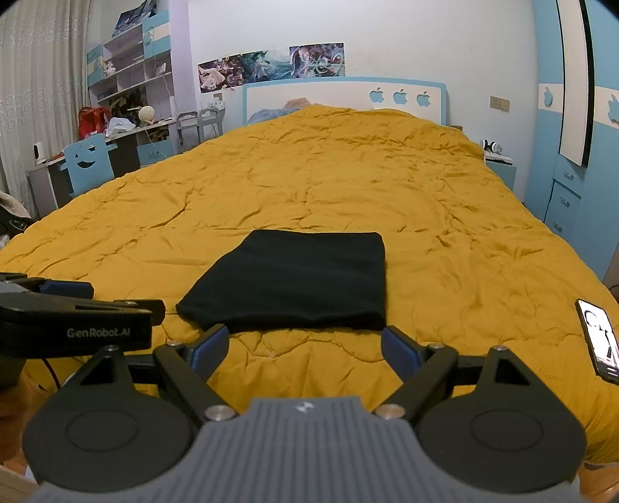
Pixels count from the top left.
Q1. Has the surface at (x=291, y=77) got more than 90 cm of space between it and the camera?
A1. Yes.

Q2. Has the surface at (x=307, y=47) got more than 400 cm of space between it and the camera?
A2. No.

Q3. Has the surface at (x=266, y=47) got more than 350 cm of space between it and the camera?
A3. No.

